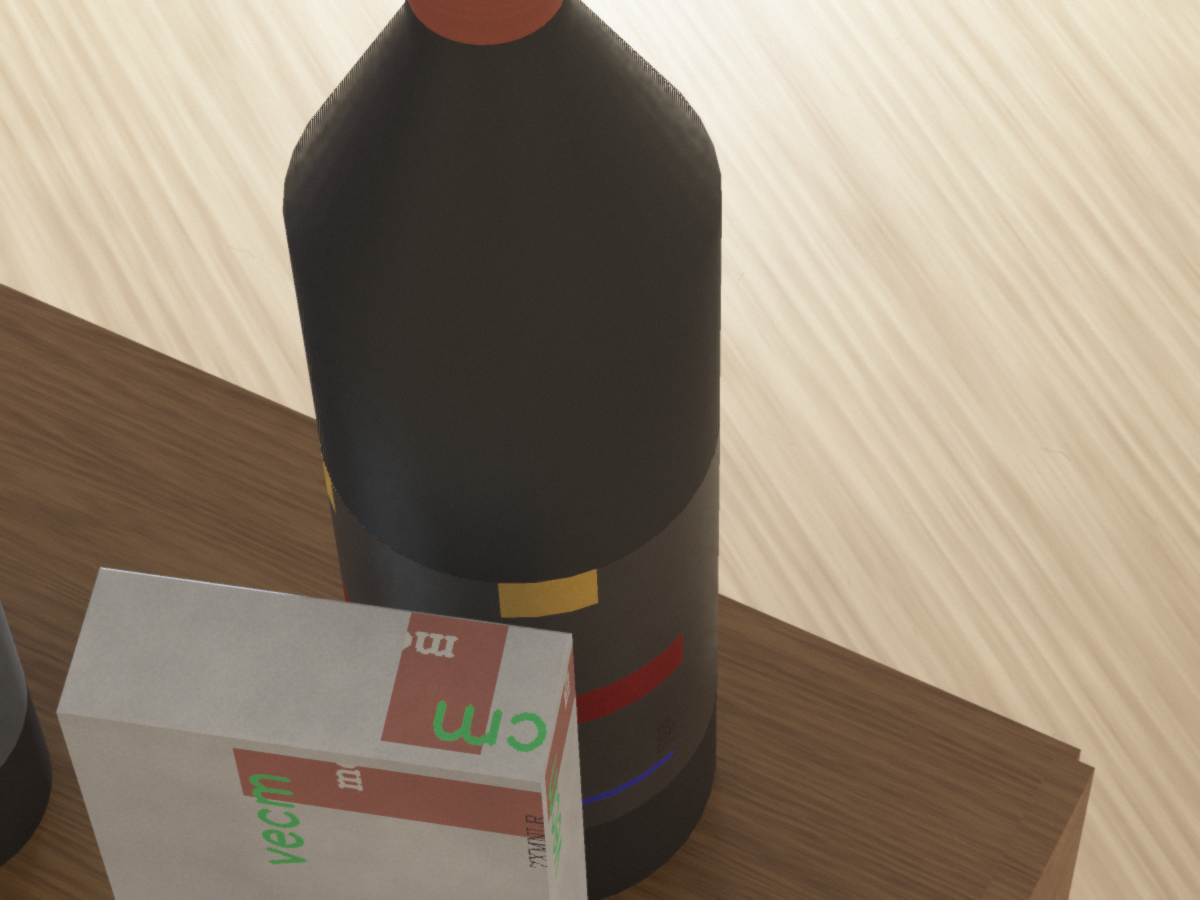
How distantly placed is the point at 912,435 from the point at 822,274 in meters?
0.098

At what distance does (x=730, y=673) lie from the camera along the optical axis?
88.8 centimetres

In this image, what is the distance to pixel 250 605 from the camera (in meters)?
0.702

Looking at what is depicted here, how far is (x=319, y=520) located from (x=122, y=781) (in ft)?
0.702

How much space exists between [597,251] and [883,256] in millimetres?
941

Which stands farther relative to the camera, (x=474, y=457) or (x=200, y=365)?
(x=200, y=365)

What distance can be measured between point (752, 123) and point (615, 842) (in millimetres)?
839

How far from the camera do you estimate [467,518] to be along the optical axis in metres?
0.704

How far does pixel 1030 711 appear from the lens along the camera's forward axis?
144.7cm

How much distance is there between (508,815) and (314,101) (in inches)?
38.86

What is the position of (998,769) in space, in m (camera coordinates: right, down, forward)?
(0.102, 0.081, 0.871)

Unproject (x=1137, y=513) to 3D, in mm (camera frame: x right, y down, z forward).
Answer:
(236, 28, 1501)

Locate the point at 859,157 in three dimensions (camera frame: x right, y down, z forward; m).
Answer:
(0.123, -0.138, 1.616)

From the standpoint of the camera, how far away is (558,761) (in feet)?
2.309

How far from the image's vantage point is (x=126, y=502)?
92.2 centimetres

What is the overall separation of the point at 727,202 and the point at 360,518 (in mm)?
888

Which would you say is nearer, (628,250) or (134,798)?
(628,250)

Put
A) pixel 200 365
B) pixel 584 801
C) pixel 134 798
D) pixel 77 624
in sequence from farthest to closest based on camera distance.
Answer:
1. pixel 200 365
2. pixel 77 624
3. pixel 584 801
4. pixel 134 798

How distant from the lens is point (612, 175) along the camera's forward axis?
0.649 meters

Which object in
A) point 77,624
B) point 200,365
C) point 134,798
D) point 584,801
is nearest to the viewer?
point 134,798

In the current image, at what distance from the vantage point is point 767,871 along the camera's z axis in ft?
2.809

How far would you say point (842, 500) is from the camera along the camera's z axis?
150.8cm
